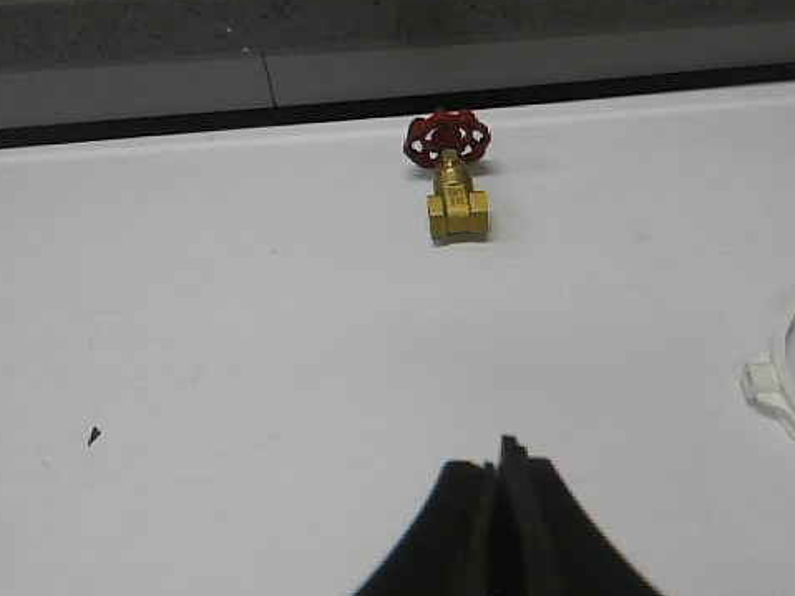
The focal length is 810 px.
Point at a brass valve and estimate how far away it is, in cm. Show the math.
Position in the image: (457, 210)
Opposite edges: (453, 149), (461, 240)
Apparent size = √((461 - 453)² + (240 - 149)²) = 91 px
Physical size ≈ 5.4 cm
Depth = focal length · physical size / apparent size = 810 · 5.4 / 91 = 48.1 cm
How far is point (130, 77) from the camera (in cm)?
50.0
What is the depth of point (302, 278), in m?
0.453
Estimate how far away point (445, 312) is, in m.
0.437
